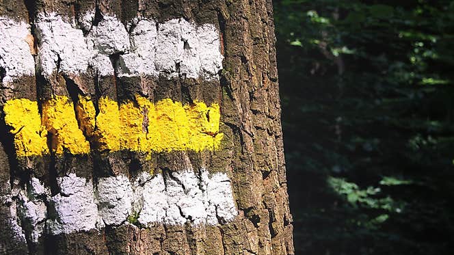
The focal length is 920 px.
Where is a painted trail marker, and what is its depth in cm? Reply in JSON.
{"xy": [113, 121], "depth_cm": 42.8}
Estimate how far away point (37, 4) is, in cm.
42.2
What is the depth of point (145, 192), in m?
0.43
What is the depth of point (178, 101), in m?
0.44
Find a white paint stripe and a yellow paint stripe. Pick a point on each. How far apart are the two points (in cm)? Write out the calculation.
White paint stripe: pixel (122, 202), depth ≈ 42.9 cm
Yellow paint stripe: pixel (112, 126), depth ≈ 42.8 cm
Gap in the image plane ≈ 3.5 cm
Depth gap = 42.9 - 42.8 = 0.1 cm
Total distance = sqrt(gap in the image plane^2 + depth gap^2) = sqrt(3.5^2 + 0.1^2) = 3.5 cm
